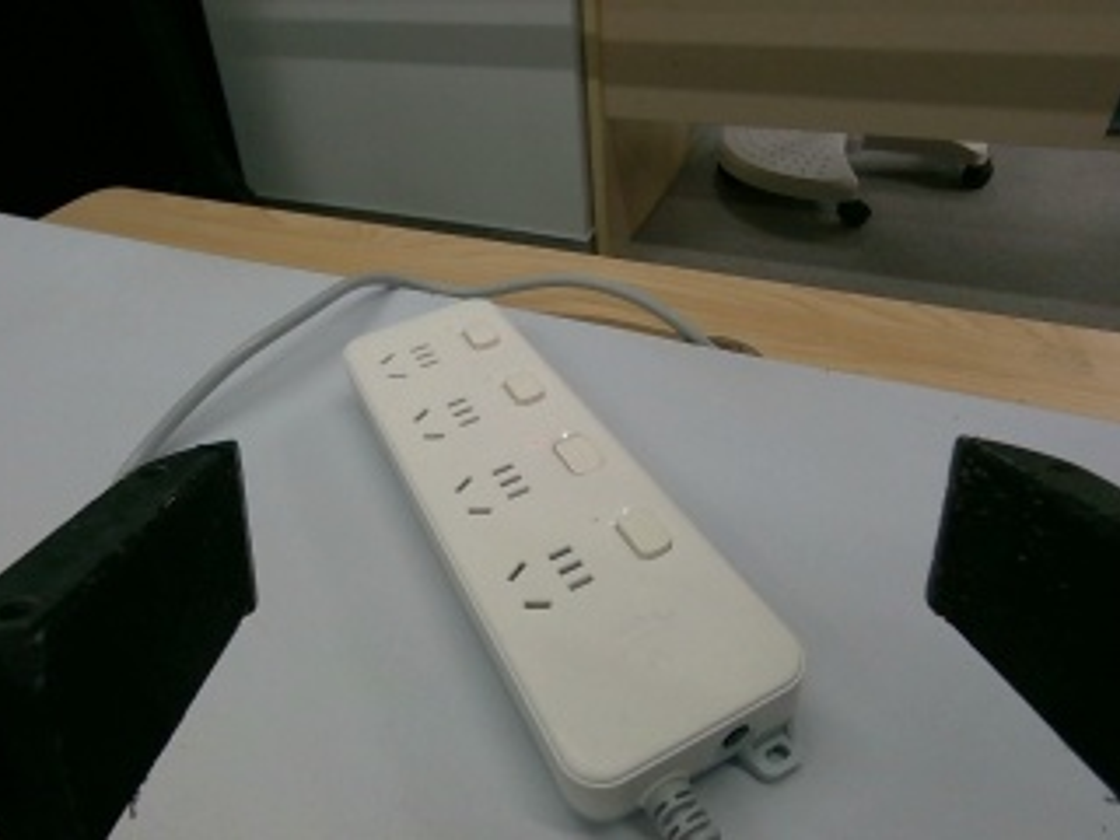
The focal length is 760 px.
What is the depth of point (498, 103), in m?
1.46
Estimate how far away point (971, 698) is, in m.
0.21
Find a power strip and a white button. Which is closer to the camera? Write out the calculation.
Power strip: pixel (645, 652), depth ≈ 20.0 cm
White button: pixel (642, 530), depth ≈ 22.8 cm
Comparison: 20.0 < 22.8
Closer: power strip
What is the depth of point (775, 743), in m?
0.20
